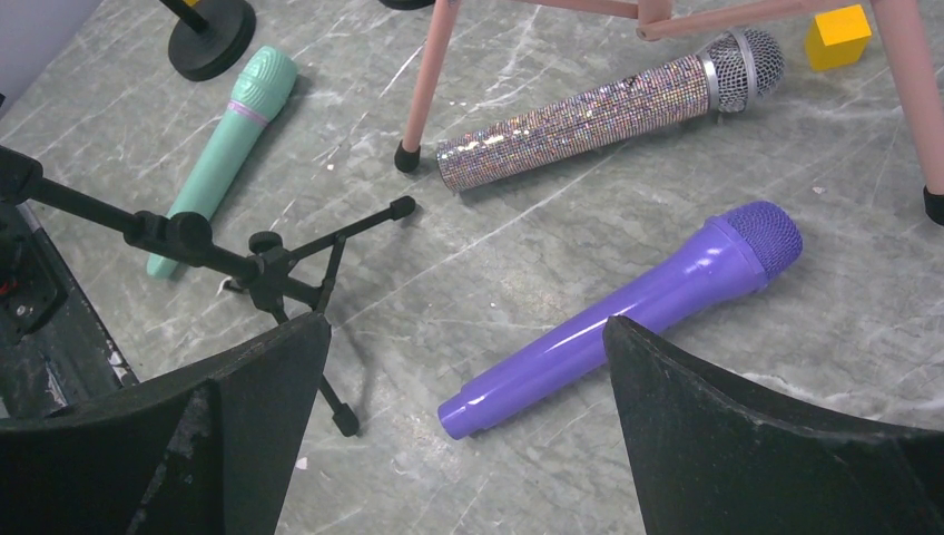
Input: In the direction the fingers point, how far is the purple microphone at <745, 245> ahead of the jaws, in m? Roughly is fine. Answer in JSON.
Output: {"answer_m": 0.09}
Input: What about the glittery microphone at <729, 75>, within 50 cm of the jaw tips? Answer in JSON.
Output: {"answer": true}
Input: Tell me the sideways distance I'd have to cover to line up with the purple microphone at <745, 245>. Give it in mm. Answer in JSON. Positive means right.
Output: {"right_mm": 147}
